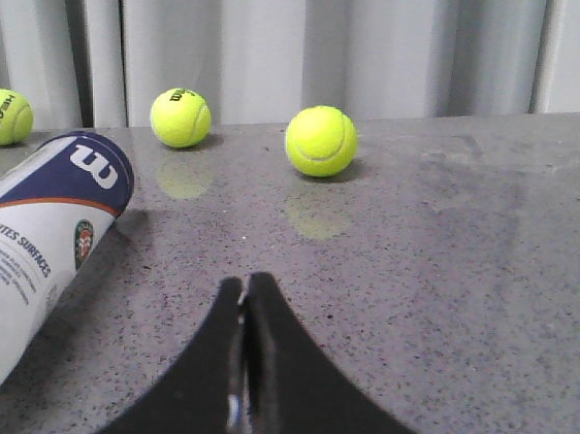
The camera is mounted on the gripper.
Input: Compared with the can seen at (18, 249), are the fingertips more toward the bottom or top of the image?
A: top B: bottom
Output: B: bottom
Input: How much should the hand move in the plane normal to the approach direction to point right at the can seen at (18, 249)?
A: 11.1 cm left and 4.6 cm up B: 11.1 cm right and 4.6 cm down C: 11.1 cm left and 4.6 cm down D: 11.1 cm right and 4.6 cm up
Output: C: 11.1 cm left and 4.6 cm down
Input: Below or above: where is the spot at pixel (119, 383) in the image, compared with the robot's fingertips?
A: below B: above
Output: A: below
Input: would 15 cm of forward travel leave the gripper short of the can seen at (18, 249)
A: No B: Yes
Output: A: No
